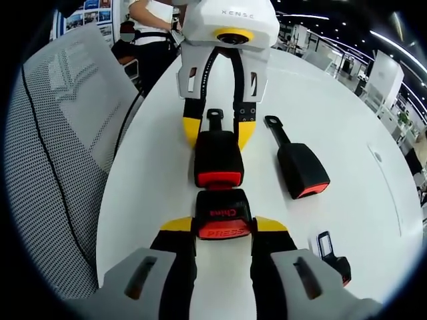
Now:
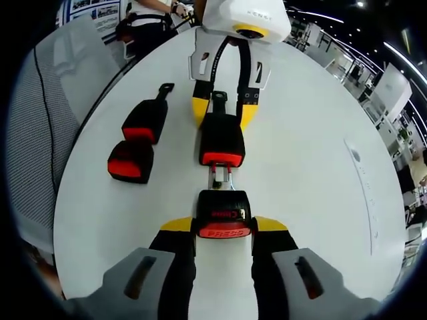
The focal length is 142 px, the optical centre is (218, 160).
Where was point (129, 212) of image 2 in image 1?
[236, 270]
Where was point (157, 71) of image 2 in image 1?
hidden
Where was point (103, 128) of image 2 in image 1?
[146, 167]
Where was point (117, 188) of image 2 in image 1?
[207, 248]
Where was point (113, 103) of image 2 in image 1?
[147, 133]
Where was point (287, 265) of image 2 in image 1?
on the gripper
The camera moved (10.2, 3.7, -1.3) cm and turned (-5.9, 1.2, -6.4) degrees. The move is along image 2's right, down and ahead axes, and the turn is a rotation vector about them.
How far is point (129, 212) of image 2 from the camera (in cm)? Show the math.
Same point in image 1: (236, 270)
Lens distortion: too large to triangulate
Depth by eye ≈ 12.8 cm
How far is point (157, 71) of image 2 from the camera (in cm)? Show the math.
Same point in image 1: hidden, so can't triangulate
Depth by eye ≈ 29.5 cm
